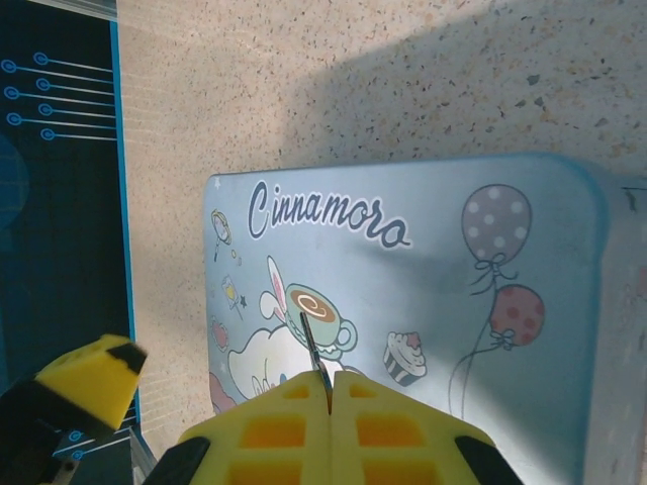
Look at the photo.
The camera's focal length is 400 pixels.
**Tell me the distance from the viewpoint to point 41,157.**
0.601 metres

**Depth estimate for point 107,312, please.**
0.683 metres

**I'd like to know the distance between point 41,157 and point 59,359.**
0.493 metres

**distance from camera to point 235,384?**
0.188 metres

